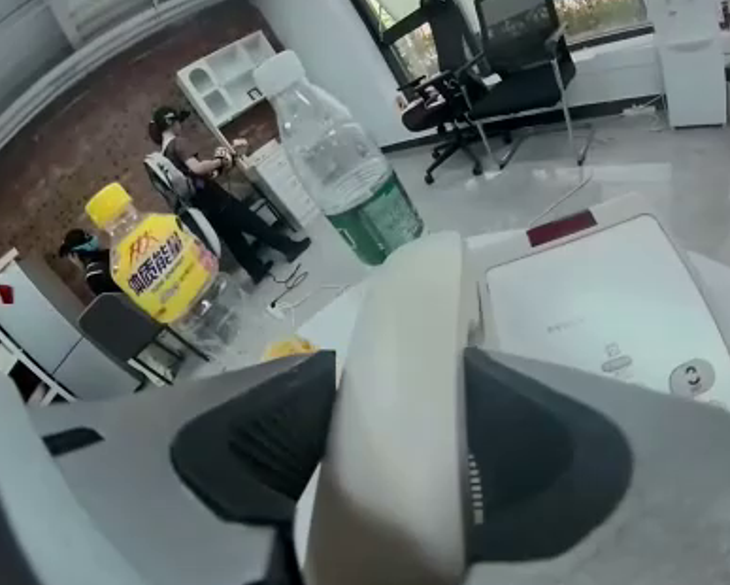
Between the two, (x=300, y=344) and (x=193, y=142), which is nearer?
(x=300, y=344)

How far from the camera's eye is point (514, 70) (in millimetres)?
1167

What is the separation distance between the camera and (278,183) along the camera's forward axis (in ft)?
8.078

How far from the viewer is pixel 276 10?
2.048 metres

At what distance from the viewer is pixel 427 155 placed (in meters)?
2.217

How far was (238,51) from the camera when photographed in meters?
2.118

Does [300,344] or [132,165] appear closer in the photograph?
[300,344]

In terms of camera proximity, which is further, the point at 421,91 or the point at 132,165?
the point at 132,165

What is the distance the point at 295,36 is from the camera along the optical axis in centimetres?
224.4

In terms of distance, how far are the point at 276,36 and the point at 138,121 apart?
1.827 m

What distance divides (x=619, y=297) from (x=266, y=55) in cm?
348.5

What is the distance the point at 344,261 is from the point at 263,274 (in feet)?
2.985

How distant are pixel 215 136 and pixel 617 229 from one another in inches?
131.21

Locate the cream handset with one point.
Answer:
[404,361]

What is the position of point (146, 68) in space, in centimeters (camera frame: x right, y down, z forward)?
(-232.0, -203.8, 192.3)

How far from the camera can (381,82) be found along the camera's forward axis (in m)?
2.197

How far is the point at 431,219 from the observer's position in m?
1.579

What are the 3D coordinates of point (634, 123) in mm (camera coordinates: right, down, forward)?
(1492, -831, 963)
